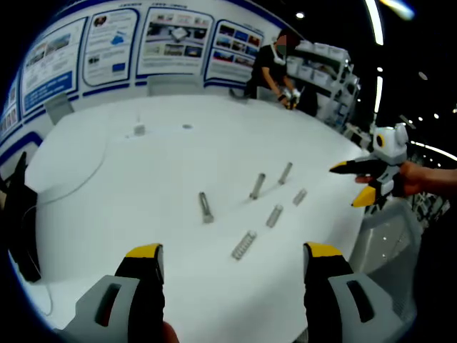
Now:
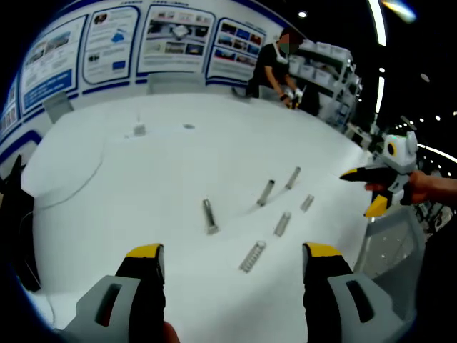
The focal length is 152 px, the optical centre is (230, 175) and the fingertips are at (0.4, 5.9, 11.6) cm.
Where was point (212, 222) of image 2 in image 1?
[207, 212]
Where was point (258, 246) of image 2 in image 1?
[249, 236]
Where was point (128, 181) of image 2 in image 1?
[129, 177]
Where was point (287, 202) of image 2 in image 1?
[279, 196]
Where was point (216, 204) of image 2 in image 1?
[212, 196]
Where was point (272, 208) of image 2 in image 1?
[264, 201]
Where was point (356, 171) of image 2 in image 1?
[346, 163]
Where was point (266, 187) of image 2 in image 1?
[258, 181]
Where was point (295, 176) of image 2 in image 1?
[287, 171]
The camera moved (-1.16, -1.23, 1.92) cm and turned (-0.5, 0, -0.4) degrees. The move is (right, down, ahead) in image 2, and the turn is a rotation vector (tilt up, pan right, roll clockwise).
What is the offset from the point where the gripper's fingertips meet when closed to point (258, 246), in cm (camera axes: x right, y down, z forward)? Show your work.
In image 1: (249, 236)
Lens distortion: too large to triangulate
Depth ≈ 21.0 cm
Right of the camera ≈ 4.1 cm
Down from the camera ≈ 10.9 cm
Offset = (right, down, depth) - fingertips = (4.1, 10.9, 21.0) - (0.4, 5.9, 11.6) = (3.7, 5.0, 9.4) cm
Between the fingers? no
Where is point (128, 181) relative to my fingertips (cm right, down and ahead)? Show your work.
In image 1: (129, 177)
Lens distortion: too large to triangulate
Depth ≈ 24.6 cm
Right of the camera ≈ -19.8 cm
Down from the camera ≈ 1.3 cm
Offset = (right, down, depth) - fingertips = (-19.8, 1.3, 24.6) - (0.4, 5.9, 11.6) = (-20.2, -4.6, 13.0) cm
Between the fingers? no
